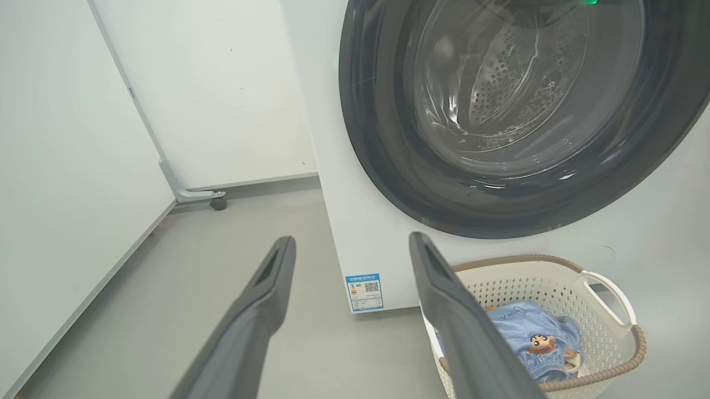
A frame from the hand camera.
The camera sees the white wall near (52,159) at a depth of 61.9 cm.
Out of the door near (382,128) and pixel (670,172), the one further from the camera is pixel (670,172).
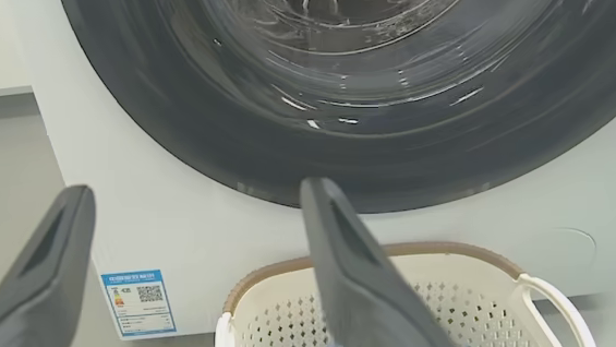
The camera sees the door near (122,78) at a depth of 39.6 cm.
